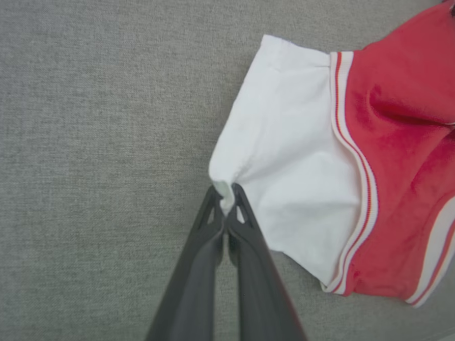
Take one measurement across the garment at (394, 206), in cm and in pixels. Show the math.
Actual size ≈ 18.5 cm
Edges: (353, 52), (420, 304)
Size in pixels = √((420 − 353)² + (304 − 52)²) = 261 px
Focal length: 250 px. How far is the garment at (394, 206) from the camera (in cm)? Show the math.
Depth = focal length × actual size ÷ size in pixels = 250 × 18.5 ÷ 261 = 17.7 cm
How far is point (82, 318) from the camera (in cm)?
12.2
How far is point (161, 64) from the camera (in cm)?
15.3
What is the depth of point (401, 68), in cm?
19.3
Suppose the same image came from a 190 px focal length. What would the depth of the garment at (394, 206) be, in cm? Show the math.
Depth = focal length × actual size ÷ size in pixels = 190 × 18.5 ÷ 261 = 13.5 cm
